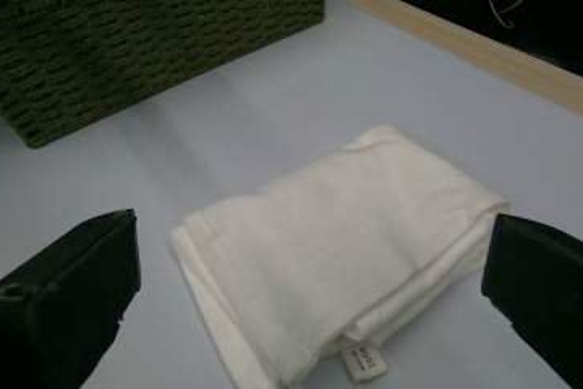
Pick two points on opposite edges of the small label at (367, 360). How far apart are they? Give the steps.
Real size ≈ 2.2 cm
Endpoints: (348, 368), (381, 355)
Size in the image = √((381 - 348)² + (368 - 355)²) = 35 px
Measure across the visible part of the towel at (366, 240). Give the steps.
Real size ≈ 20.6 cm
Endpoints: (204, 317), (484, 185)
Size in the image = √((484 - 204)² + (317 - 185)²) = 310 px
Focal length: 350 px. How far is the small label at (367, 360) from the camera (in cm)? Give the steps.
Distance = focal length × real size / size in the image = 350 × 2.2 / 35 = 22.0 cm
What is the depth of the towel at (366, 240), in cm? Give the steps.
Distance = focal length × real size / size in the image = 350 × 20.6 / 310 = 23.3 cm
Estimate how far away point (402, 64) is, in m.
0.394
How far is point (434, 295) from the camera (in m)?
0.218
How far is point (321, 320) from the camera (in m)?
0.198
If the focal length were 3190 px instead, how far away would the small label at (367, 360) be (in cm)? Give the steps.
Distance = focal length × real size / size in the image = 3190 × 2.2 / 35 = 200.5 cm
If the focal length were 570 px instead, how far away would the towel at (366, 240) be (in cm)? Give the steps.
Distance = focal length × real size / size in the image = 570 × 20.6 / 310 = 37.9 cm
